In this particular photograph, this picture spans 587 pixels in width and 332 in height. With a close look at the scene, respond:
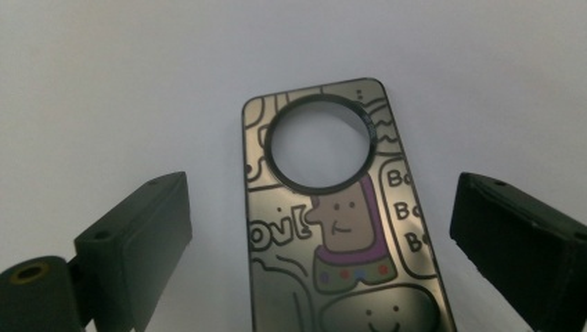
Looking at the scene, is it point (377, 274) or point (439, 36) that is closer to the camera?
point (377, 274)

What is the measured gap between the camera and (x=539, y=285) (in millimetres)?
67

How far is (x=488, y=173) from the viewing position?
5.68 inches

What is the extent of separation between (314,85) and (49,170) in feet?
0.554

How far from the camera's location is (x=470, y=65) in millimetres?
168

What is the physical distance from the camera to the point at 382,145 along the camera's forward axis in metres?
0.147

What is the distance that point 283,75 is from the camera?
183mm

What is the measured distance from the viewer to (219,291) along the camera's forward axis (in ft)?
0.466

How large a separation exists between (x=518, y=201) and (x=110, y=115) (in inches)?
8.34

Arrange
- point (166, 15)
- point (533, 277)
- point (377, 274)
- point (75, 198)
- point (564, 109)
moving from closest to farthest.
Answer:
point (533, 277) → point (377, 274) → point (564, 109) → point (75, 198) → point (166, 15)

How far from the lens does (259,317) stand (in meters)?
0.125

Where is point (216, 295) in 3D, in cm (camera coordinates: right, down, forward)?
(-3.6, 6.1, 14.1)

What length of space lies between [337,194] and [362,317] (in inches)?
2.07

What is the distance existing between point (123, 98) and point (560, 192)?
0.804 ft

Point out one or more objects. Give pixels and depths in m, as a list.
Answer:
- case (321,201): 0.142 m

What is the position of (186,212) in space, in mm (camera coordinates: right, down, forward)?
(-34, 15, 96)

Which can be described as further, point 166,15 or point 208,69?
point 166,15

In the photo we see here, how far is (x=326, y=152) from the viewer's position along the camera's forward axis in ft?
0.526
